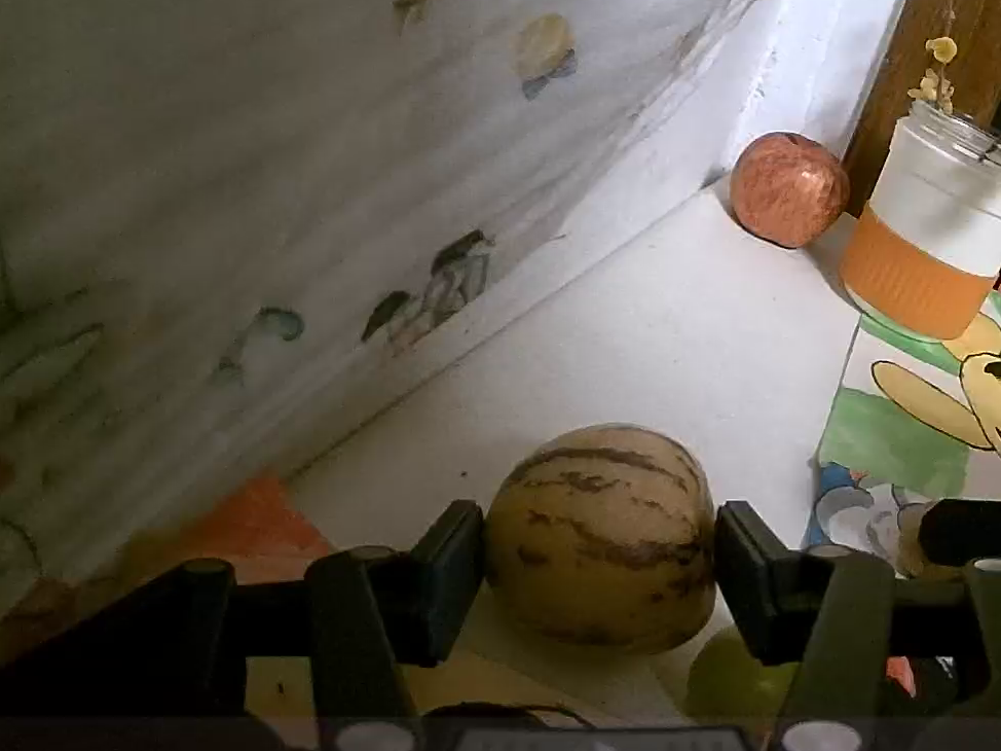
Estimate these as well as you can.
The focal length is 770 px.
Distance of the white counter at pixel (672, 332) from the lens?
29.9 cm
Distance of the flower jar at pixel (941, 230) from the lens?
34.0 cm
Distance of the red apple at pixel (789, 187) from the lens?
39.4 cm
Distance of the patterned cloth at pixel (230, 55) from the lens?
7.2 cm
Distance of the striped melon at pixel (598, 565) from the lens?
12.9 cm
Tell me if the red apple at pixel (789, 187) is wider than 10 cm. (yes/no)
no
